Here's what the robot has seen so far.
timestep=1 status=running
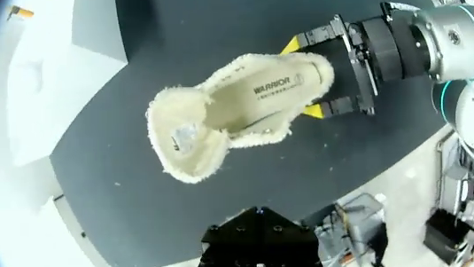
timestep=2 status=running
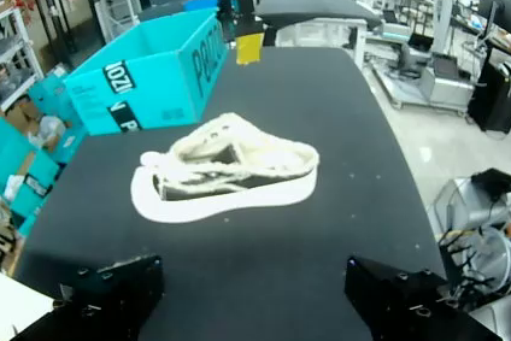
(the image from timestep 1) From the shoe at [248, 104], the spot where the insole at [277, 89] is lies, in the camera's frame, 0.041m right, 0.022m up and 0.001m back.
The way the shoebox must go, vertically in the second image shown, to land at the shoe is down.
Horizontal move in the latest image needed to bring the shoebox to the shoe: right.
